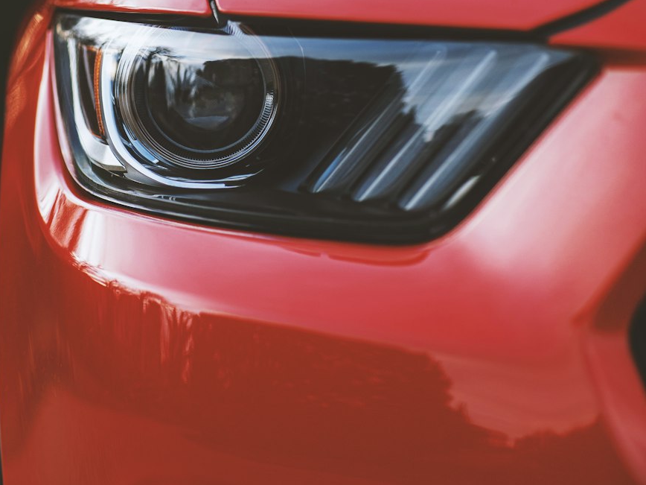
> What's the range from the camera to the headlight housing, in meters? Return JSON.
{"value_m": 1.29}
